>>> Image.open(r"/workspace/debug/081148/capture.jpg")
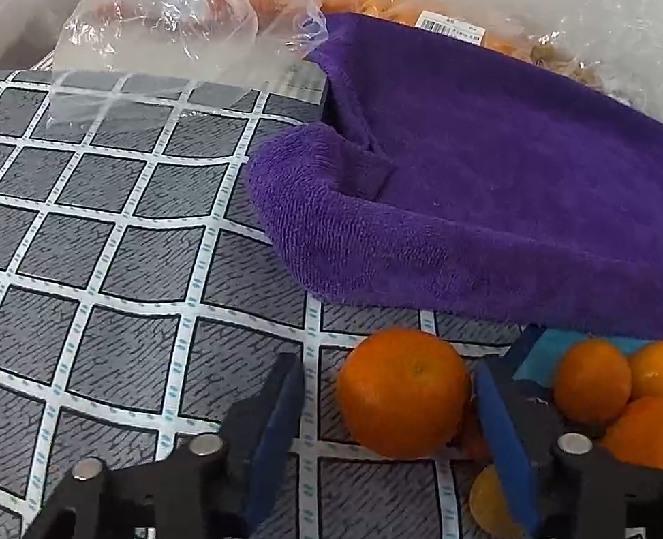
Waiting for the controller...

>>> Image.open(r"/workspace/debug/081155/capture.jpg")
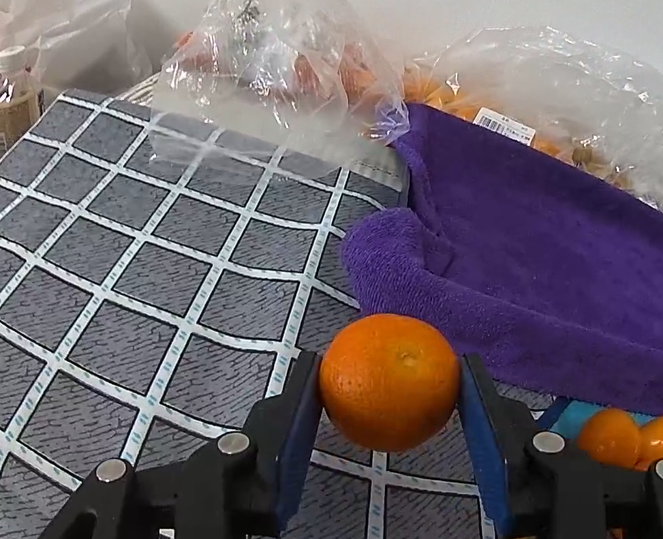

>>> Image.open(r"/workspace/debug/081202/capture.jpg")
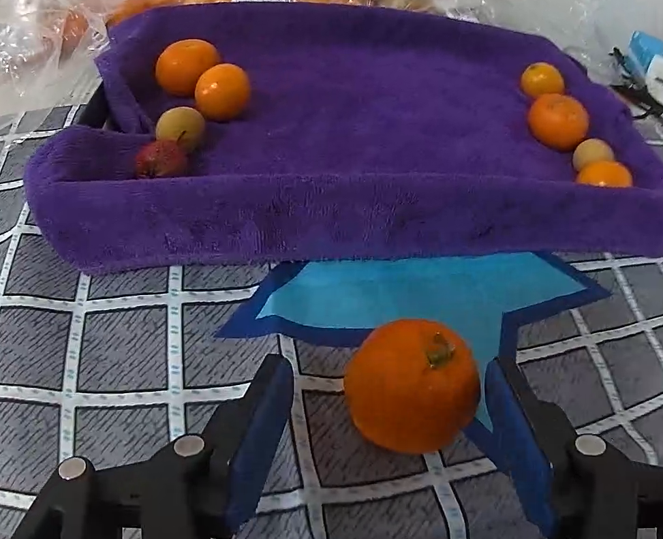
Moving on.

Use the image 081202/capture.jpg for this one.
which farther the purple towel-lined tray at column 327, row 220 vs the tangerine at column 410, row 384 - The purple towel-lined tray
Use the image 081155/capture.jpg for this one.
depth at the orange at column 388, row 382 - 9.9cm
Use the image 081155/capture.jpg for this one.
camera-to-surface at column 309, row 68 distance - 28.6cm
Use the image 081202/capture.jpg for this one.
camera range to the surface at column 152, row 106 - 21.1cm
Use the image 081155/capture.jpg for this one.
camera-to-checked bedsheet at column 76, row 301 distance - 15.4cm
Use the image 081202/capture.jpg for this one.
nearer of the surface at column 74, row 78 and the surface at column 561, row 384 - The surface at column 561, row 384
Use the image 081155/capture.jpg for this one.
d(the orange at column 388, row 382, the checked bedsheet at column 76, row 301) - 13.5cm
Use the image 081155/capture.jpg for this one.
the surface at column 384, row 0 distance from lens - 39.1cm
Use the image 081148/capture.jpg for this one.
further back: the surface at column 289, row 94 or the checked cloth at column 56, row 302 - The surface at column 289, row 94
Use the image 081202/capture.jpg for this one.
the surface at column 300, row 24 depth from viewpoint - 26.9cm
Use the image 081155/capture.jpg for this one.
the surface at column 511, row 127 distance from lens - 34.7cm
